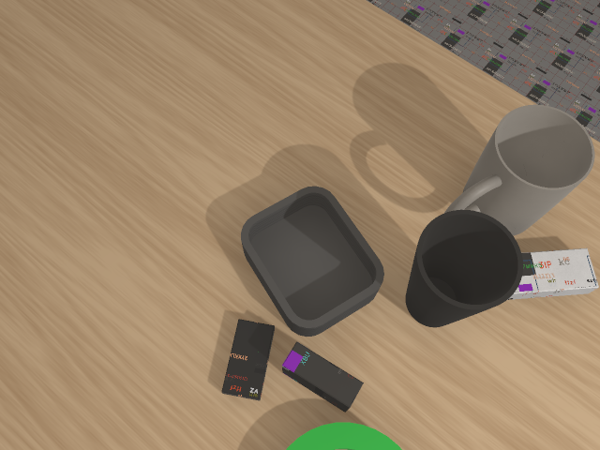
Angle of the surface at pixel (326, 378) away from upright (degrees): 90
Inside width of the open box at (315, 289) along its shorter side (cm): 7.5
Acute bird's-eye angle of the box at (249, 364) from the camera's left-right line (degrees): 80
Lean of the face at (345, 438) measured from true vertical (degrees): 90
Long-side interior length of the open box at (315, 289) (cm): 9.4
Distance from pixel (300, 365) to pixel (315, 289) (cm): 7.5
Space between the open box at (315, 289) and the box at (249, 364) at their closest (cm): 1.0
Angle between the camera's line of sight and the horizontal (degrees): 67
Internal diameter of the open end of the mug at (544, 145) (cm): 7.0
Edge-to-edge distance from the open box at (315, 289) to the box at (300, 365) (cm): 1.3
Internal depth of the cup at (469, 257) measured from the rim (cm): 10.2
